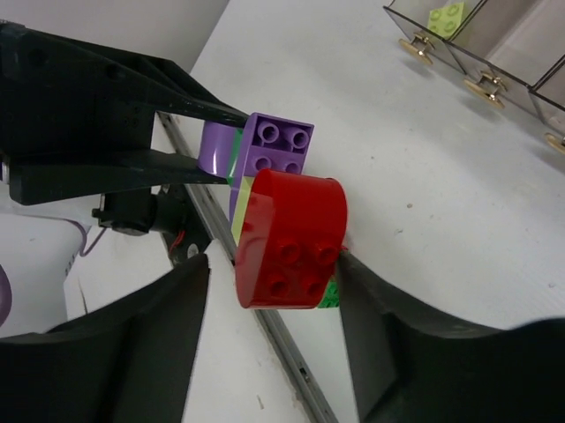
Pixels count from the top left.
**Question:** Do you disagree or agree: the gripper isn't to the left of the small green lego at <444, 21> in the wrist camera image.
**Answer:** disagree

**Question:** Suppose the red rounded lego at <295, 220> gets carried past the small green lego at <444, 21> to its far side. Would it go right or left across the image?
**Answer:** right

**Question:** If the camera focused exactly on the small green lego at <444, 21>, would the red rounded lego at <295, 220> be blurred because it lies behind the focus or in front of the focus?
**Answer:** in front of the focus

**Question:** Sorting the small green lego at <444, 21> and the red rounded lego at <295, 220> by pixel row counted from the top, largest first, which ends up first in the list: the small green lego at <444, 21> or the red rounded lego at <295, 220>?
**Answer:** the red rounded lego

